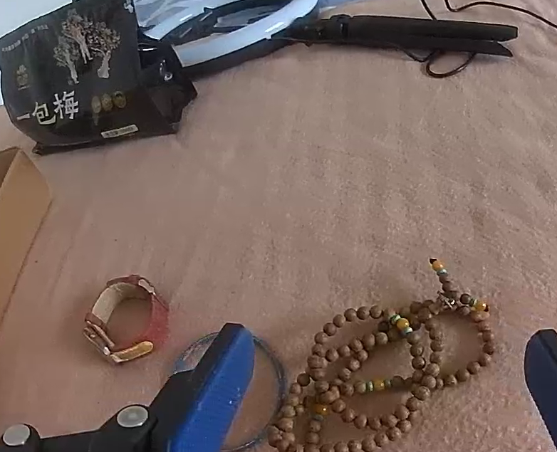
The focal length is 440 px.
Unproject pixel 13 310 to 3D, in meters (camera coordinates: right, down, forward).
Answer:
(-0.236, 0.072, 0.327)

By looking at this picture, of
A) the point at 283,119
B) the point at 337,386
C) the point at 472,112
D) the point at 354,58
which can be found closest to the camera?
the point at 337,386

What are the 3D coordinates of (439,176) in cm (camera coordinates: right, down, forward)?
(10.5, -3.2, 27.2)

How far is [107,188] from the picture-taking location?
0.384 metres

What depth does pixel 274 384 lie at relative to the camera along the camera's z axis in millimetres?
220

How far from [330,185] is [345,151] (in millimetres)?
35

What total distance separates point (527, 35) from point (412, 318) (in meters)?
0.322

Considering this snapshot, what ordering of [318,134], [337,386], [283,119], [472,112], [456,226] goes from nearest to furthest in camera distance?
[337,386], [456,226], [472,112], [318,134], [283,119]

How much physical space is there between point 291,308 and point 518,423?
13.6cm

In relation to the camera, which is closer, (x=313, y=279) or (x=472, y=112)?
(x=313, y=279)

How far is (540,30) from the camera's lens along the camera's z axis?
0.349m

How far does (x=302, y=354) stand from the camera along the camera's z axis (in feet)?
0.738

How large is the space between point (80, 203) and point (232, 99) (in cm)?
17.6

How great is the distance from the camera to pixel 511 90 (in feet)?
1.004

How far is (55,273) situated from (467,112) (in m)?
0.359

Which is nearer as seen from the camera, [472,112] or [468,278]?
[468,278]

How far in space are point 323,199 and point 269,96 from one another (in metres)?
0.154

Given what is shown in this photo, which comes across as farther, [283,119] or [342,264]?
[283,119]

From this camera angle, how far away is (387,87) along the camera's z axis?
0.354 metres

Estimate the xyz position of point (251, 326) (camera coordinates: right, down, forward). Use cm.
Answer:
(-1.6, 5.7, 24.6)

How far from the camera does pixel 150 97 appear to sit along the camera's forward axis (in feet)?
1.239

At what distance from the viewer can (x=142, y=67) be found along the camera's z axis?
0.361m

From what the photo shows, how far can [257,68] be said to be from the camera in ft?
1.443
